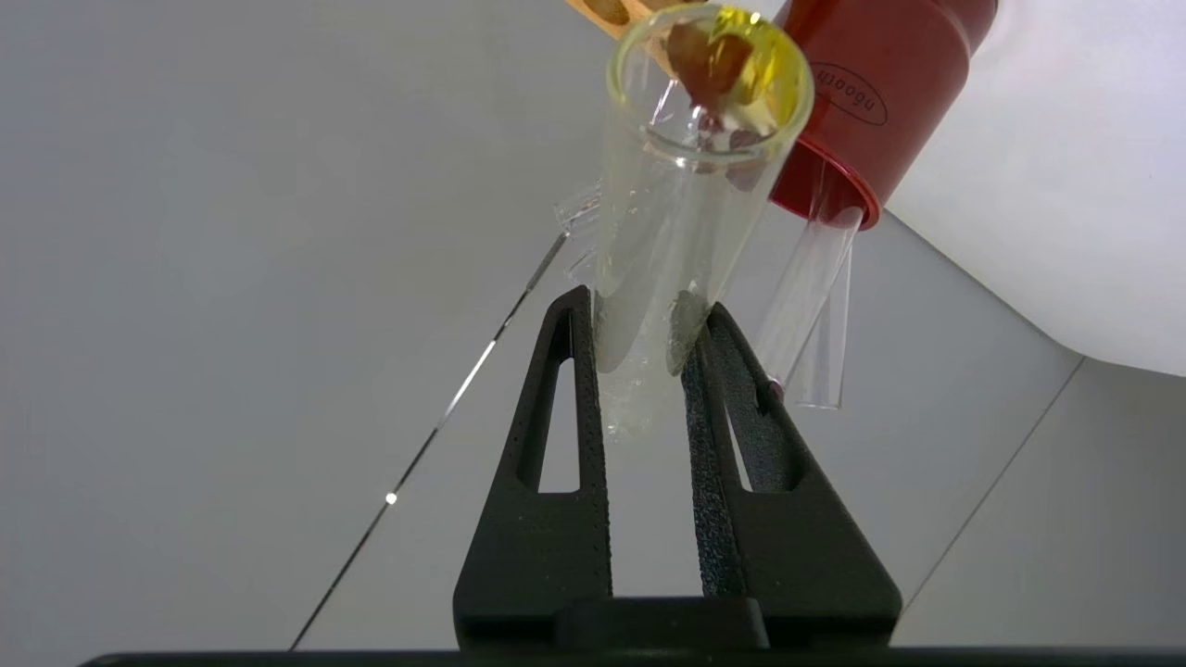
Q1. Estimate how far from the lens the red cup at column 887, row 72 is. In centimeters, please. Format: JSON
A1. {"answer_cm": 20.8}

